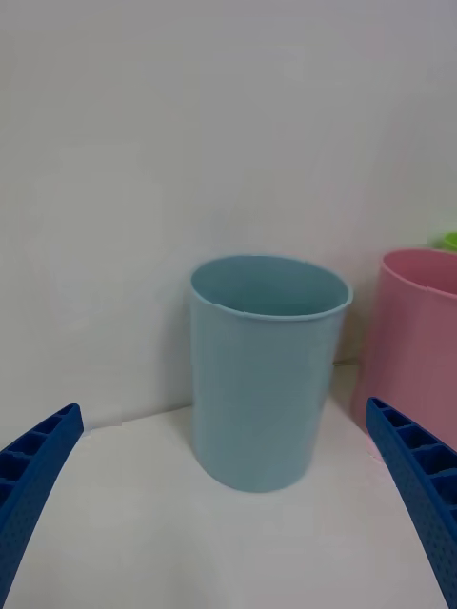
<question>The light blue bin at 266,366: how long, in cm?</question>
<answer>Looks like 26.9 centimetres.</answer>
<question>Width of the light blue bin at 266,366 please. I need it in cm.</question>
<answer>Maybe 14.6 centimetres.</answer>
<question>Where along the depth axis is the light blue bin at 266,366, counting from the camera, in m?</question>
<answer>Approximately 0.335 metres.</answer>
